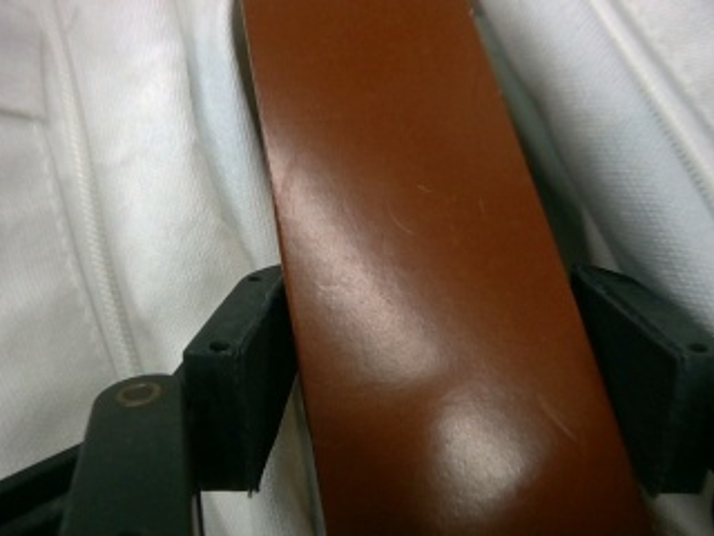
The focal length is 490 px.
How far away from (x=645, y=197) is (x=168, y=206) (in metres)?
0.121

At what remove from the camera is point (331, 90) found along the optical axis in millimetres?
93

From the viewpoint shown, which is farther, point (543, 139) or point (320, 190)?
point (543, 139)

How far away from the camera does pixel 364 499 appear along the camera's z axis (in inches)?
2.91

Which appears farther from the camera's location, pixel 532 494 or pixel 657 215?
pixel 657 215

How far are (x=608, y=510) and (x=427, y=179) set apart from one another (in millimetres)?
61

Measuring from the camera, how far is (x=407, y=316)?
0.081m

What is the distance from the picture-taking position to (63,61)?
0.544ft

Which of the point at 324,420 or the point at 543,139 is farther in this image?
the point at 543,139

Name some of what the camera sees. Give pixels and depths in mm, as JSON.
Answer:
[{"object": "brown case", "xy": [420, 278], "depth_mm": 82}, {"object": "white bag", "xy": [85, 202], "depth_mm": 150}]

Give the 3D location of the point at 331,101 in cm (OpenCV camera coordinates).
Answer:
(-0.5, -3.1, 9.2)

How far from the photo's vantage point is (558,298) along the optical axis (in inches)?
3.19

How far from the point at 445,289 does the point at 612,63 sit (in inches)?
2.82

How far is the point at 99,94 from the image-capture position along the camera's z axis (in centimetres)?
15.8

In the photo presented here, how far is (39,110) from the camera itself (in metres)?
0.163

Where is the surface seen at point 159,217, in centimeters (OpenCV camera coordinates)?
(-5.5, -1.4, 13.9)

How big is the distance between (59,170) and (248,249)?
0.079 meters

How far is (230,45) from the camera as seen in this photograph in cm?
12.5
